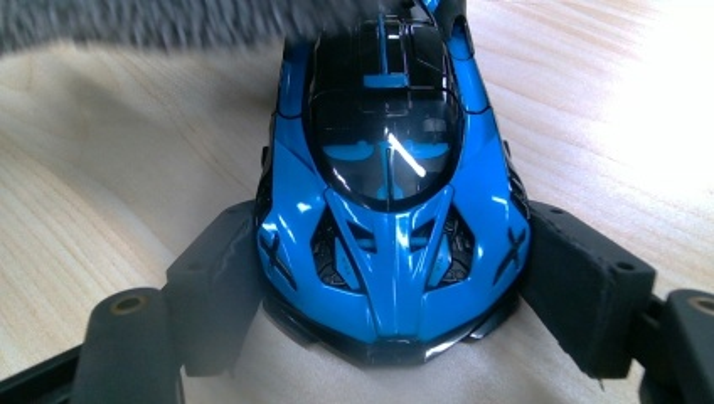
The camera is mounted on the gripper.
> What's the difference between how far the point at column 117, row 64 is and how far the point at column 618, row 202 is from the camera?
Around 3.4 centimeters.
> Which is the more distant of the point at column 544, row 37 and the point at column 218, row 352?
The point at column 544, row 37.
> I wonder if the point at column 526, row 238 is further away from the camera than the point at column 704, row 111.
Nope.
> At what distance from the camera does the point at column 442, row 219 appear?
Around 7.6 centimeters.
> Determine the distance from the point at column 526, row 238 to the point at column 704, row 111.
Around 11.7 centimeters.
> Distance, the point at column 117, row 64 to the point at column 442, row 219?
Around 15.0 centimeters.
